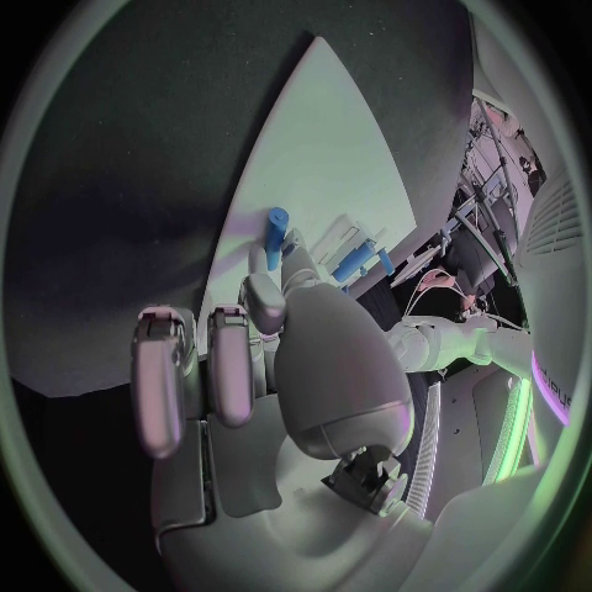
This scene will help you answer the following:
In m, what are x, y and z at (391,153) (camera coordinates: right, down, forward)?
(0.090, -0.101, 0.111)

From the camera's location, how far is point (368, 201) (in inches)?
5.97

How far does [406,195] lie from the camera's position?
177mm

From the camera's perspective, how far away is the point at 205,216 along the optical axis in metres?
0.09

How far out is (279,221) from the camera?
10.7 cm

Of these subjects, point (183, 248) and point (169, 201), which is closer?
point (169, 201)

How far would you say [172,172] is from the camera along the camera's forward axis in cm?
6.2

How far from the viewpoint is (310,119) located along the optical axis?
0.224 ft

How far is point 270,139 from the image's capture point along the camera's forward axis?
70 millimetres

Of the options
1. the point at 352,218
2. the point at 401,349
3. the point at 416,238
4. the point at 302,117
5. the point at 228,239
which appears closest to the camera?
the point at 302,117

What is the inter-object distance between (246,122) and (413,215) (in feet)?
1.03

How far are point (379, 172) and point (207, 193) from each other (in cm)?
14.1

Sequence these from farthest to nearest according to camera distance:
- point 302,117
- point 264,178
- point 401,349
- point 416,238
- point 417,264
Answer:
1. point 417,264
2. point 416,238
3. point 401,349
4. point 264,178
5. point 302,117

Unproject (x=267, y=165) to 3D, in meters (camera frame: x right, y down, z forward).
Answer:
(-0.013, -0.058, 0.082)

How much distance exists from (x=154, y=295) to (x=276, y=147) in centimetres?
13.6

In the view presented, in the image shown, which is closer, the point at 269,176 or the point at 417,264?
the point at 269,176

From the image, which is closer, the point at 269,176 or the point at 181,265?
the point at 269,176

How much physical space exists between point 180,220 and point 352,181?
130mm

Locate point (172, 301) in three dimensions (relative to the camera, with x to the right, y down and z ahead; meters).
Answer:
(-0.115, 0.005, 0.136)

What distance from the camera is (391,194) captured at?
0.16 m

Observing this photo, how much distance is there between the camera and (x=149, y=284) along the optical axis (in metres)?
0.11

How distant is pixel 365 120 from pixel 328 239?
10.4 centimetres

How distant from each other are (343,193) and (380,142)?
0.05 meters
